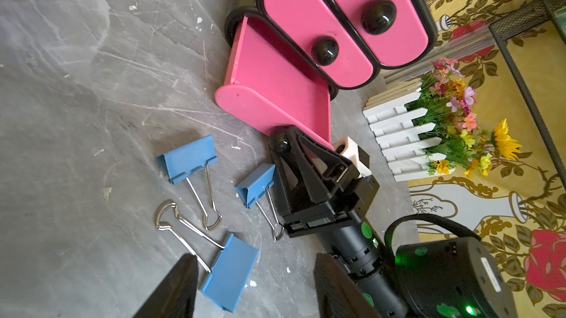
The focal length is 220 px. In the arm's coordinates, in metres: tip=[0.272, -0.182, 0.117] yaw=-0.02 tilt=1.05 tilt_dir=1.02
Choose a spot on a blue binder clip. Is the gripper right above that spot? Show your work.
Blue binder clip: at (230, 271)
Spot straight below the gripper: (157, 252)
Gap right in the picture ≈ 0.060 m
Gap up in the picture ≈ -0.017 m
Picture right, in the arm's axes = (cos(yaw), sin(yaw)) = (cos(-0.02), sin(-0.02)) = (1.000, -0.020)
Picture up, in the arm's axes = (-sin(yaw), cos(yaw)) = (0.020, 1.000)
Move = gap right · picture right + gap up · picture up = 0.060 · (1.000, -0.020) + (-0.017) · (0.020, 1.000) = (0.060, -0.018) m
New position = tip + move = (0.272, -0.182) + (0.060, -0.018) = (0.332, -0.200) m
Length of the move = √(0.060² + (-0.018)²) = 0.063 m
Lined up (within 0.02 m)? 0.063 ≥ 0.02, so no
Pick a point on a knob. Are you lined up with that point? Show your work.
Knob: at (378, 14)
Spot straight below the gripper: (157, 252)
Gap right in the picture ≈ 0.118 m
Gap up in the picture ≈ 0.188 m
Picture right, in the arm's axes = (cos(yaw), sin(yaw)) = (cos(-0.02), sin(-0.02)) = (1.000, -0.020)
Picture up, in the arm's axes = (-sin(yaw), cos(yaw)) = (0.020, 1.000)
Move = gap right · picture right + gap up · picture up = 0.118 · (1.000, -0.020) + 0.188 · (0.020, 1.000) = (0.122, 0.186) m
New position = tip + move = (0.272, -0.182) + (0.122, 0.186) = (0.394, 0.004) m
Length of the move = √(0.122² + 0.186²) = 0.222 m
Lined up (within 0.02 m)? 0.222 ≥ 0.02, so no
